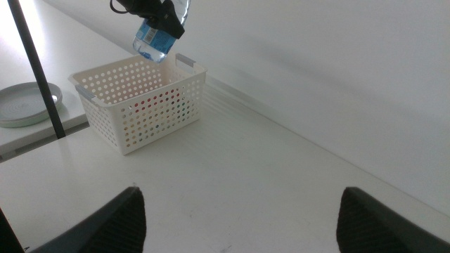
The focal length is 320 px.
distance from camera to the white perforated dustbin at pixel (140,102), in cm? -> 66.0
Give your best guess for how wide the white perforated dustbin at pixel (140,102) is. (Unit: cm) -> 28.9
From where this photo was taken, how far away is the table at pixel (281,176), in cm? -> 67.6
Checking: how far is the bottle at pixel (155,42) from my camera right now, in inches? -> 21.7
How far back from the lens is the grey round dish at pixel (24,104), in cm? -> 82.2
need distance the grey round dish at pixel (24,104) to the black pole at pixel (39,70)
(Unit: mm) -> 241
